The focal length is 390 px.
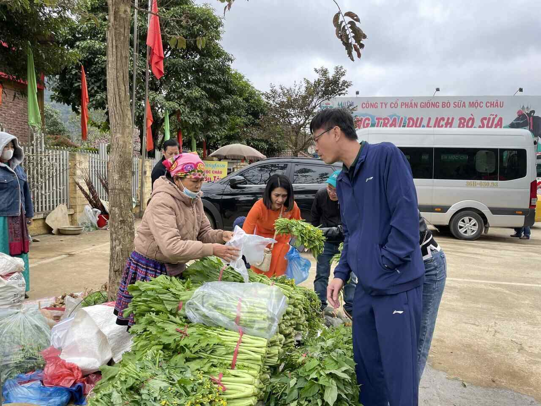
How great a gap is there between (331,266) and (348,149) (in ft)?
16.9

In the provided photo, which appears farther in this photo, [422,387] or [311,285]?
[311,285]

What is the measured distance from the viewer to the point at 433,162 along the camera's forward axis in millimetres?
10086

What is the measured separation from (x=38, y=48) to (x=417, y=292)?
33.7 feet

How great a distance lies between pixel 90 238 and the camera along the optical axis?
9.30 m

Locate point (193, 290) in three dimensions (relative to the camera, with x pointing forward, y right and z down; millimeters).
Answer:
(2514, -497, 566)

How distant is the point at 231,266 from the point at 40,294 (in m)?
3.41

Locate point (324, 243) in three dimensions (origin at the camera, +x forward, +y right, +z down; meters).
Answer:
(4.41, 0.61, 0.46)

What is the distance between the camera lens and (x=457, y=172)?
999 centimetres

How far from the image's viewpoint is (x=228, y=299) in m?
2.37

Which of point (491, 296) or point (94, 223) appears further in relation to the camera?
point (94, 223)

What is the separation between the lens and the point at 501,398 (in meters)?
3.07

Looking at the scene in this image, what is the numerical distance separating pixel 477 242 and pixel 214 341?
9720mm

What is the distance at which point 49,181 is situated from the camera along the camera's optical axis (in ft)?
32.0

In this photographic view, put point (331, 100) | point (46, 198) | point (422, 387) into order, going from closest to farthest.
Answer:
point (422, 387), point (46, 198), point (331, 100)

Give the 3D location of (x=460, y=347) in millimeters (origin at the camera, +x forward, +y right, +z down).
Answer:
(3943, 1932, 1468)

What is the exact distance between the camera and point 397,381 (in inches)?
76.6

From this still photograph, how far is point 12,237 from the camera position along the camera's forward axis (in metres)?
4.60

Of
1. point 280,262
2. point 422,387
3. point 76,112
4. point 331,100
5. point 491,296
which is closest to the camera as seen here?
point 422,387

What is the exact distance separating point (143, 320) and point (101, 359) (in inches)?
34.3

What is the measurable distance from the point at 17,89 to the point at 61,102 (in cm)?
488

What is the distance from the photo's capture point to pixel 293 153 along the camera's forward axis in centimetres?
2027

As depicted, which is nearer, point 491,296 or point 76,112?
point 491,296
